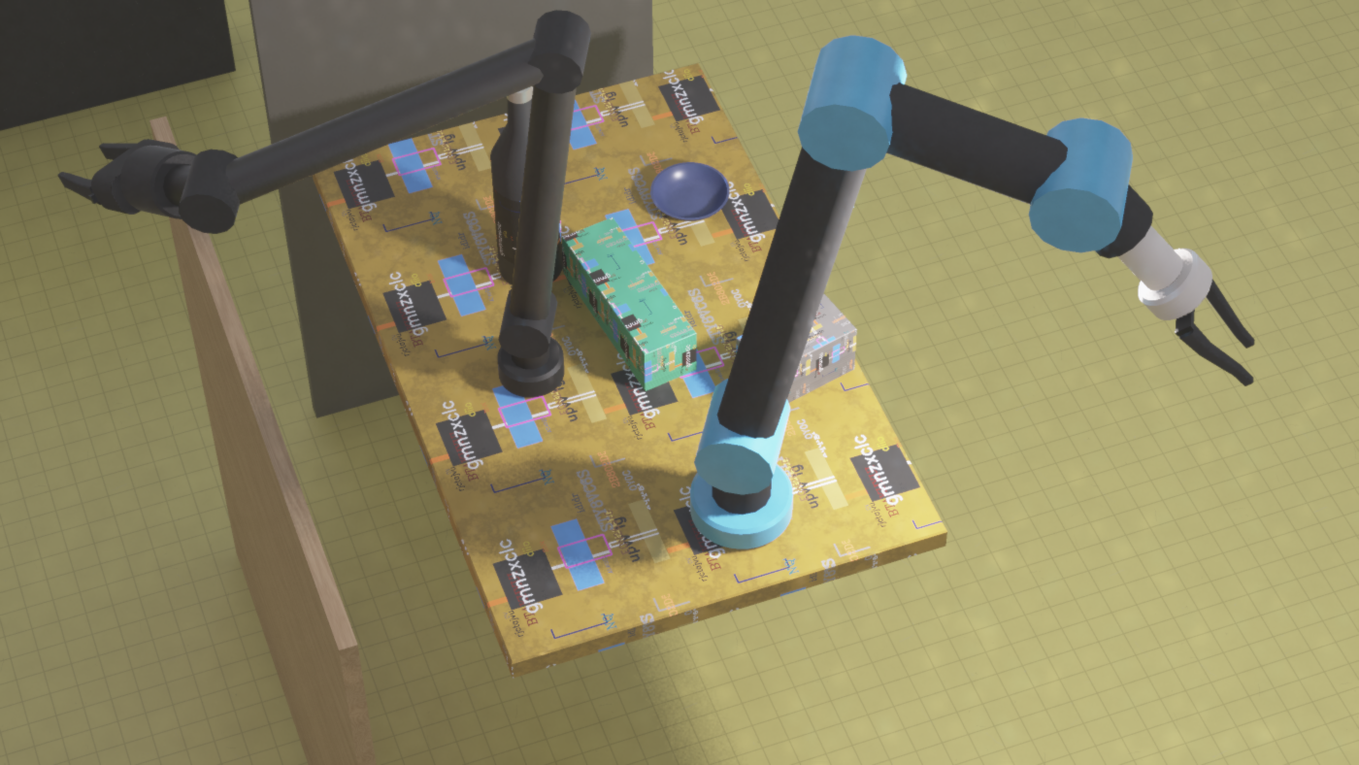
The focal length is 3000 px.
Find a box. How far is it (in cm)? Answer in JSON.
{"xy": [629, 304], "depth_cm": 343.1}
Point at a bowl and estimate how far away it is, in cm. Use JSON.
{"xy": [689, 191], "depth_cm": 362.8}
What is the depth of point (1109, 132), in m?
2.82
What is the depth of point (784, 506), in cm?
328.2
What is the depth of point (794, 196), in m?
2.89
